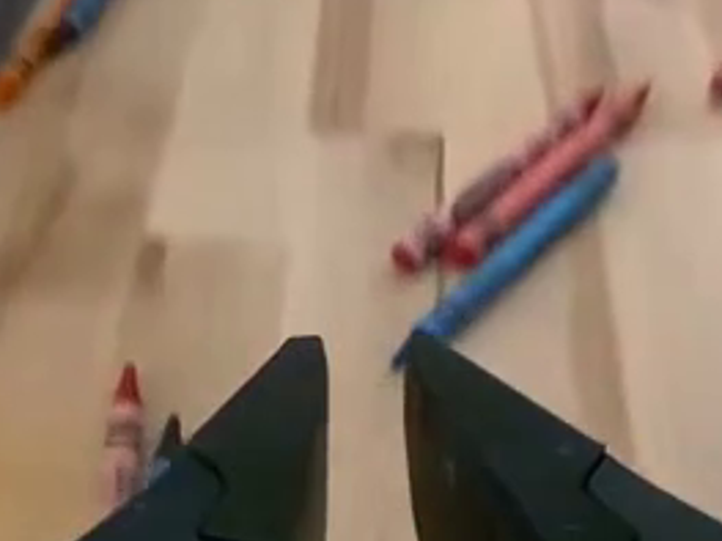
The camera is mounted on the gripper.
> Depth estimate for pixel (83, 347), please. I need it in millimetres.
Roughly 235 mm.
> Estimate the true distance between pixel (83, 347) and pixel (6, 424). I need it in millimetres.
Roughly 28 mm.
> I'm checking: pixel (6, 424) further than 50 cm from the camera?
No.
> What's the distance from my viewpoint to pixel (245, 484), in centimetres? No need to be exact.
Roughly 7 cm.
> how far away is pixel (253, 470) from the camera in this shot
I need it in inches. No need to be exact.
Roughly 3 in.
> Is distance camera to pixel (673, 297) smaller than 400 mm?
Yes.
